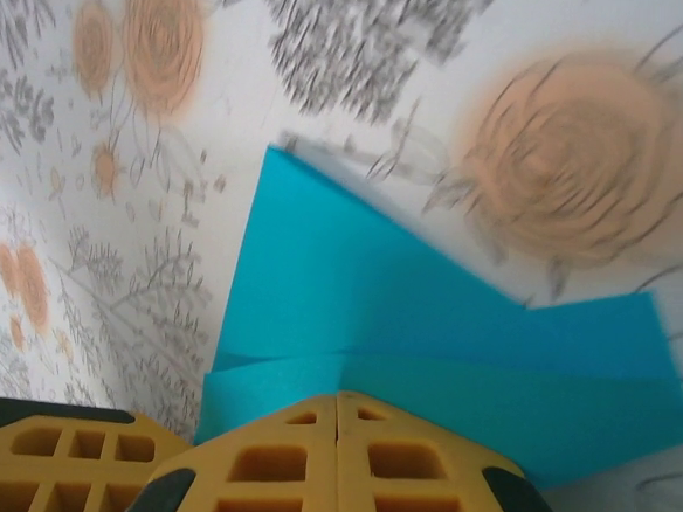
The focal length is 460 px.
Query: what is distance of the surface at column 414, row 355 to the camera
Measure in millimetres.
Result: 80
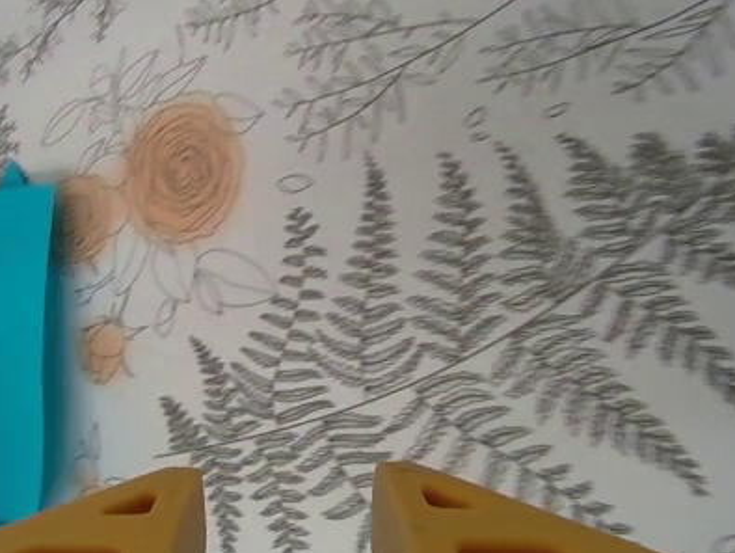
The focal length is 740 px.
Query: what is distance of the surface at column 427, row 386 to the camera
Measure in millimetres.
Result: 167
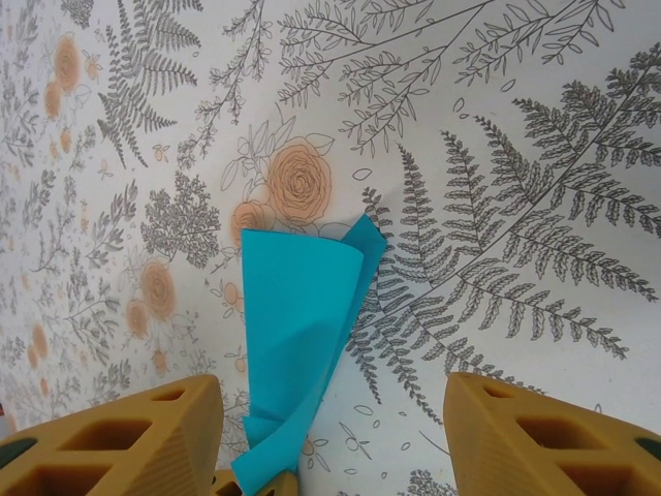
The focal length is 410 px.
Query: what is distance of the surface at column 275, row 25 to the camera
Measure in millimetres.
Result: 188
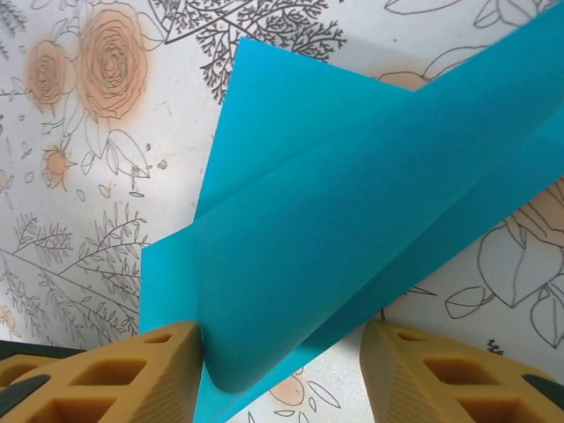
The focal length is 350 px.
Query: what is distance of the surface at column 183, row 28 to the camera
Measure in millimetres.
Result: 110
